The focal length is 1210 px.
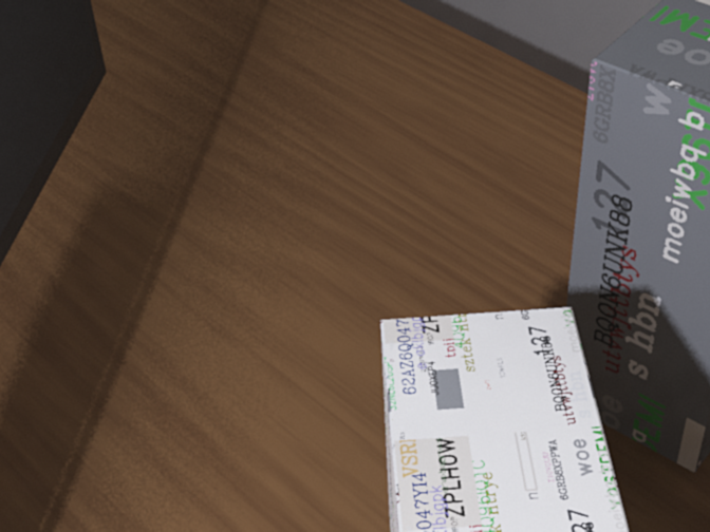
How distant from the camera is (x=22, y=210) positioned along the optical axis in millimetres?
489

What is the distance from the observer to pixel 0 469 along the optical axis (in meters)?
0.580

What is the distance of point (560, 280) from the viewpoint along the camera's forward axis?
25.89 inches

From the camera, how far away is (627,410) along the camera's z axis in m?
0.564

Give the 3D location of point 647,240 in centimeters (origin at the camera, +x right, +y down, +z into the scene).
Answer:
(12.0, -1.1, 49.5)

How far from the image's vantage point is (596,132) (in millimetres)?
480

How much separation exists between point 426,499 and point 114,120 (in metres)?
0.497

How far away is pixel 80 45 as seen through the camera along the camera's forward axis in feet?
1.757

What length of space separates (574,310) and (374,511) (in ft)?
0.423

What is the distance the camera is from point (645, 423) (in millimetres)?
561

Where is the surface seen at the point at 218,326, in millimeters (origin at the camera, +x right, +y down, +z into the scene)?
(-72, 32, 644)

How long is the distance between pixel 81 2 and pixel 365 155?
0.252 meters

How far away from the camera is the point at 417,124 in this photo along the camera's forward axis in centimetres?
76.9

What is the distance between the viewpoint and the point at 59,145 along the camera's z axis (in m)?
0.522

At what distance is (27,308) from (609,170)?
1.099 ft

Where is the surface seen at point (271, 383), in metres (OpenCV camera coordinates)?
(-0.042, 0.059, 0.612)

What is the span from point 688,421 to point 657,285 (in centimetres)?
7.5
